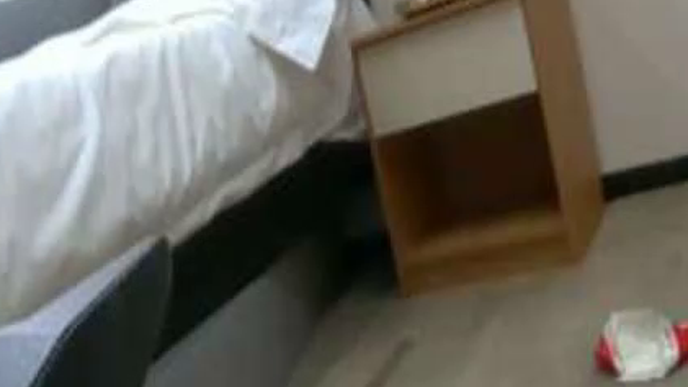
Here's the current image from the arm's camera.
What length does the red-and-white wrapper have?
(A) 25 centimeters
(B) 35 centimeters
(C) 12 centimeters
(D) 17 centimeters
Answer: C
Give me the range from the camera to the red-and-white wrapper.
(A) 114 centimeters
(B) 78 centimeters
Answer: A
